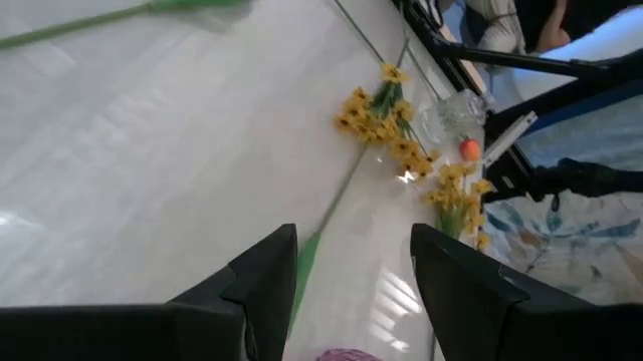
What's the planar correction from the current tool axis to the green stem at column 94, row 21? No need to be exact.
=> Left 193 mm / up 89 mm
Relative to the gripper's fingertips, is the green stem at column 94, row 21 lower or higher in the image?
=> Higher
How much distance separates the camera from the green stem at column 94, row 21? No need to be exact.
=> 255 mm
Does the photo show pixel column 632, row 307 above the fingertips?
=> No
